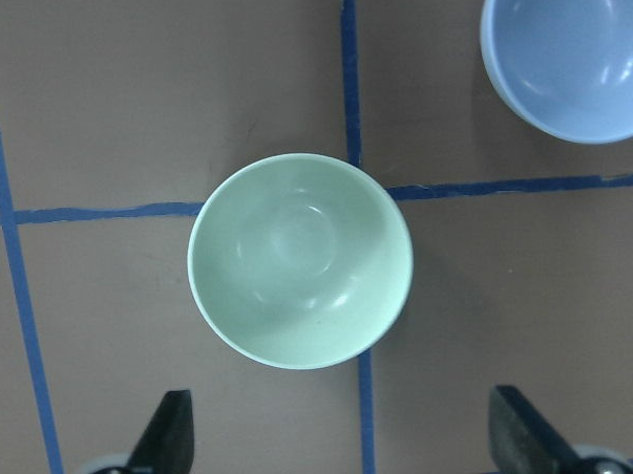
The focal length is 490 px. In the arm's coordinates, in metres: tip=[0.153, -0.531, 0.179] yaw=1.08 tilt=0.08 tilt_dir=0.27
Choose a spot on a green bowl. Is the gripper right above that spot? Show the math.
Green bowl: at (300, 258)
Where the gripper would land: (304, 260)
Offset right in the image ≈ -0.002 m
Offset up in the image ≈ 0.002 m
Image right, in the arm's axes = (cos(yaw), sin(yaw)) = (cos(1.08), sin(1.08)) = (0.471, 0.882)
Image up, in the arm's axes = (-sin(yaw), cos(yaw)) = (-0.882, 0.471)
Move = offset right · image right + offset up · image up = -0.002 · (0.471, 0.882) + 0.002 · (-0.882, 0.471) = (-0.003, -0.001) m
Goal = tip + move = (0.153, -0.531) + (-0.003, -0.001) = (0.150, -0.532) m
Length of the move = √((-0.003)² + (-0.001)²) = 0.003 m
Lined up (within 0.02 m)? 0.003 < 0.02, so yes
